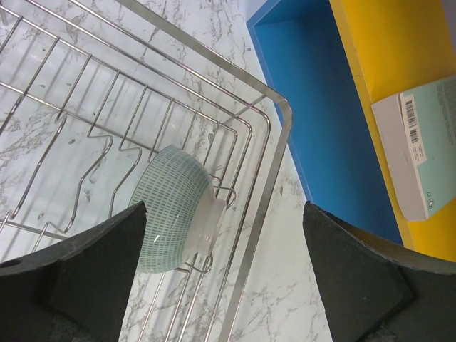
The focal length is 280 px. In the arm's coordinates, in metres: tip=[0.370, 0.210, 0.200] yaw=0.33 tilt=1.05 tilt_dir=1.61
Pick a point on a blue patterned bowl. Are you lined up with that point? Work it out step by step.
Blue patterned bowl: pixel (186, 214)
Spot straight below the gripper: (186, 209)
Offset right in the image ≈ 0.000 m
Offset up in the image ≈ -0.003 m
Image right, in the arm's axes = (cos(yaw), sin(yaw)) = (cos(0.33), sin(0.33)) = (0.946, 0.324)
Image up, in the arm's axes = (-sin(yaw), cos(yaw)) = (-0.324, 0.946)
Move = offset right × image right + offset up × image up = 0.000 × (0.946, 0.324) + (-0.003) × (-0.324, 0.946) = (0.001, -0.003) m
Goal = tip + move = (0.370, 0.210) + (0.001, -0.003) = (0.371, 0.207) m
Length of the move = √(0.001² + (-0.003)²) = 0.003 m
Lined up (within 0.02 m)? 0.003 < 0.02, so yes
